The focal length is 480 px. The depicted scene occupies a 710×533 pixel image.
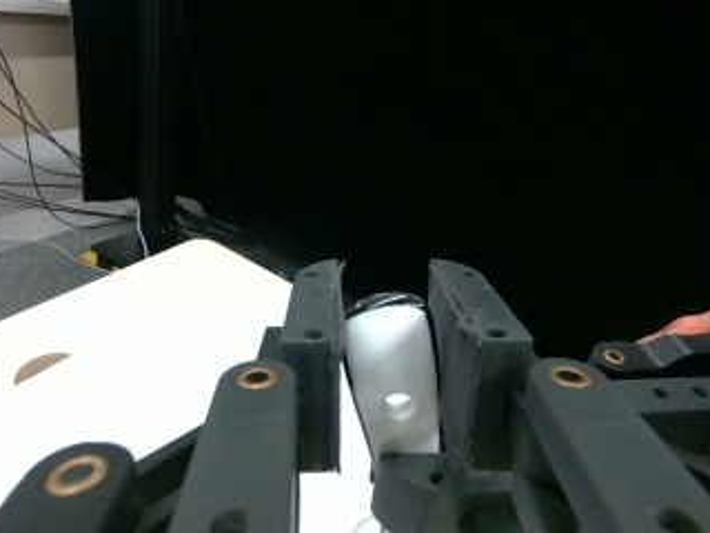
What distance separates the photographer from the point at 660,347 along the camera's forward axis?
0.420 feet

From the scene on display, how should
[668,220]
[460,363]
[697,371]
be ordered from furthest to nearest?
1. [668,220]
2. [697,371]
3. [460,363]

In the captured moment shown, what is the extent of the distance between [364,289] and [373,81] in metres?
0.532

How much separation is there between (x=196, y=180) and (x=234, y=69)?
41.0 cm

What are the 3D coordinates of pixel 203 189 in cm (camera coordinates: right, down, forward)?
(-48.1, -24.2, 151.2)

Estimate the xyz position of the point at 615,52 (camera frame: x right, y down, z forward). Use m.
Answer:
(0.446, -0.367, 0.826)

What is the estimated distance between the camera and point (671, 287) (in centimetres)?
90.9

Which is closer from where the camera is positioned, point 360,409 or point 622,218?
point 360,409

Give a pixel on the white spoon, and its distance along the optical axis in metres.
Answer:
(389, 367), 0.097 metres

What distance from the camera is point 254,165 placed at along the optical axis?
53.30 inches

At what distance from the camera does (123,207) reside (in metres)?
1.838

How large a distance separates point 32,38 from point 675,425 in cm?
171.4

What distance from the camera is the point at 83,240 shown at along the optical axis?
1614 mm

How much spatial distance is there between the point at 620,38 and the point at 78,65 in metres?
1.256

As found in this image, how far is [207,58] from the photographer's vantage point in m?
1.266

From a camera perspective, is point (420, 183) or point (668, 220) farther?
point (420, 183)

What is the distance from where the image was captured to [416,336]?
0.086 meters

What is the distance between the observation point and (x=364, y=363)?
0.098 metres
